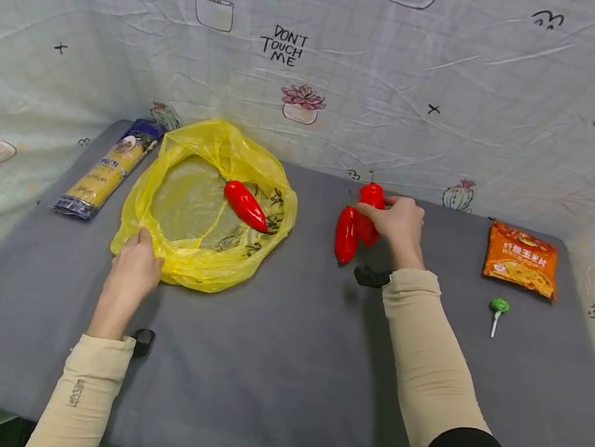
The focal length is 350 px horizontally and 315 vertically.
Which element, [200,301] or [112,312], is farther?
[200,301]

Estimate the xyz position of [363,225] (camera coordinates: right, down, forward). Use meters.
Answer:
(0.112, 0.003, 0.607)

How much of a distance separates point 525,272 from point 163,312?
0.65 meters

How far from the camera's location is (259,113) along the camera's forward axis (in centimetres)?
68.3

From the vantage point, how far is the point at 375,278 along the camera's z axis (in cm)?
51.6

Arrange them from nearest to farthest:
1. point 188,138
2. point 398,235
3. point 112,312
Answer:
point 112,312 → point 398,235 → point 188,138

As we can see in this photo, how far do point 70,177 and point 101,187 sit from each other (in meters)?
0.12

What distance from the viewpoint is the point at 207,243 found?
60.5 cm

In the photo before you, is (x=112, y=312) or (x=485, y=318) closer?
(x=112, y=312)

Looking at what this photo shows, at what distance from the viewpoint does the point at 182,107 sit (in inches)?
27.22

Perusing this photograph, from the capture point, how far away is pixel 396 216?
0.53 metres

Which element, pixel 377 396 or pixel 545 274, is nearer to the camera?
pixel 377 396

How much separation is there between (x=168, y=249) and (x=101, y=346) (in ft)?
0.70

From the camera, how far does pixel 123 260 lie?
441mm

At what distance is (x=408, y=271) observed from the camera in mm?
471

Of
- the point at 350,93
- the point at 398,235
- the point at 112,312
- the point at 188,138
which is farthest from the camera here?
the point at 188,138

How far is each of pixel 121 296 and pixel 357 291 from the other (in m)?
0.38

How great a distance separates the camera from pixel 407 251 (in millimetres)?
492

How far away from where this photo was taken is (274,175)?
665 millimetres

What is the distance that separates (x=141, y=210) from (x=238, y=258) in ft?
0.64

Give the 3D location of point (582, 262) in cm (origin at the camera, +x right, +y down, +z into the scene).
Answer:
(54.4, 8.4, 71.4)

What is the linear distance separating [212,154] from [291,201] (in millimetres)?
207

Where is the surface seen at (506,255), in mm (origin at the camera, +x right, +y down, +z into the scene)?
(397, 68, 700)
